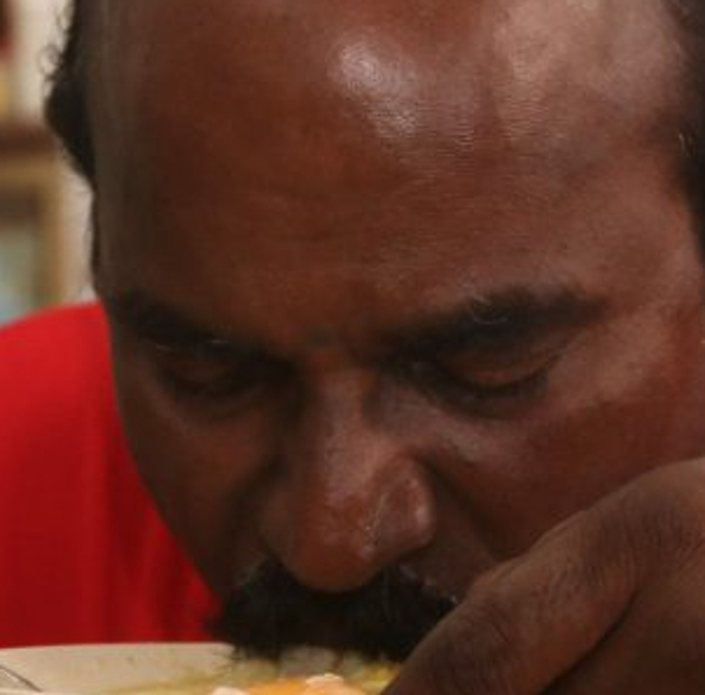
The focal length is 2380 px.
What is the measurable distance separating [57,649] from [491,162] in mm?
364

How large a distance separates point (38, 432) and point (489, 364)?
534 millimetres

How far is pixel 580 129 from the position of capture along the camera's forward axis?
1.25 metres

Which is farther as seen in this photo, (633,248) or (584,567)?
(633,248)

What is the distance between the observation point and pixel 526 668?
976 millimetres

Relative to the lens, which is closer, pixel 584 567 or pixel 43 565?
pixel 584 567

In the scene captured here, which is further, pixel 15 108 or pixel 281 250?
pixel 15 108

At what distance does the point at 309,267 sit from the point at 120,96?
0.56 feet

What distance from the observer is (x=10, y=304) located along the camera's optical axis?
521 cm

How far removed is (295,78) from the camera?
48.4 inches

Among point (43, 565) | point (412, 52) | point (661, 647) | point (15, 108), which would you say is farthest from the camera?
point (15, 108)

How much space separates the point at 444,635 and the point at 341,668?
261 mm

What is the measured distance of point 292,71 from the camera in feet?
4.04

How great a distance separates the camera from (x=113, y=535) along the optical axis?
1.63 metres

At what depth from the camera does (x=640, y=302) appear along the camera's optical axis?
4.22 ft

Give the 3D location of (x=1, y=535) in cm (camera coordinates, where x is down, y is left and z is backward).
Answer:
(13, 24, -164)

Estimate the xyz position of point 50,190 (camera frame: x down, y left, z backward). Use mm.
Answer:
(-341, 656, -5192)

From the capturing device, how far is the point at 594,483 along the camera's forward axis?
4.26ft

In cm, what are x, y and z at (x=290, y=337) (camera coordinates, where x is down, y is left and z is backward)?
(-1, 3, -124)

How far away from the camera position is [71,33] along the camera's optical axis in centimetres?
148

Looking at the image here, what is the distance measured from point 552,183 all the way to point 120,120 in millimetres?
248

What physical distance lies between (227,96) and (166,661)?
31cm

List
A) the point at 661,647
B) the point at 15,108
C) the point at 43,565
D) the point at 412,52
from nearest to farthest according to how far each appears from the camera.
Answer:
the point at 661,647 → the point at 412,52 → the point at 43,565 → the point at 15,108
